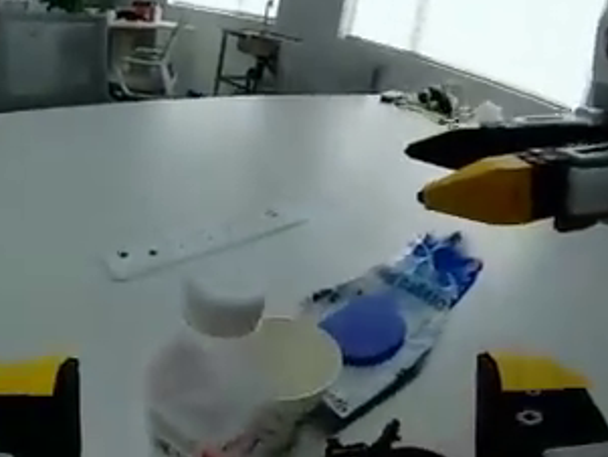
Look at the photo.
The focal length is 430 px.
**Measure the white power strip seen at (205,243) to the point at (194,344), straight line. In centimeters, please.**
34.4 centimeters

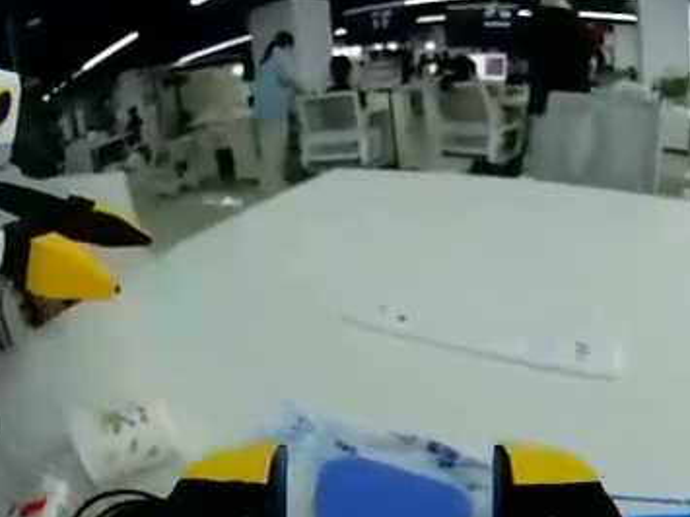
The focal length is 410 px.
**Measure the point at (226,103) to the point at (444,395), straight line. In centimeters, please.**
511.4 centimeters

